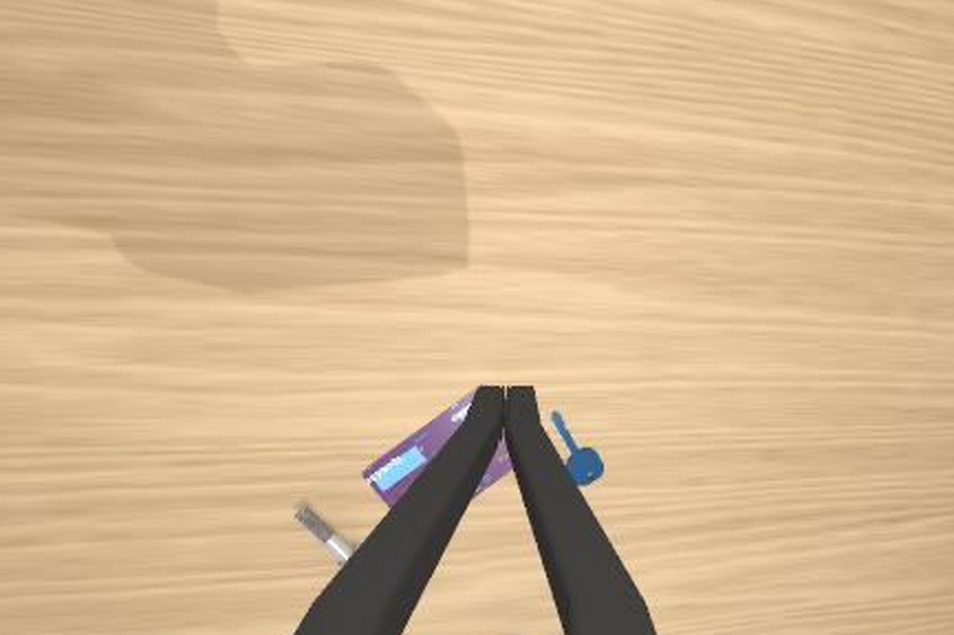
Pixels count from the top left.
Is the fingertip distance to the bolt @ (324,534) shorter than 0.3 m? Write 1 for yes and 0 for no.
1
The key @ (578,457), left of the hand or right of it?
right
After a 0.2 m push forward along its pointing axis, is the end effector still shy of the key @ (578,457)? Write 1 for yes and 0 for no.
0
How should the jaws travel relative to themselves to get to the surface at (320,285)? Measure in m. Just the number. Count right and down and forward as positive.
-0.105, -0.010, +0.103
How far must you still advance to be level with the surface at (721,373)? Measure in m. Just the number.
0.134
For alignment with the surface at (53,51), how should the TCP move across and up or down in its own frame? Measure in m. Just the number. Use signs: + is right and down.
-0.211, -0.120
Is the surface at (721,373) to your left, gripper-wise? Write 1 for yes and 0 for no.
0
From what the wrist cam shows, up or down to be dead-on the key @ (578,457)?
down
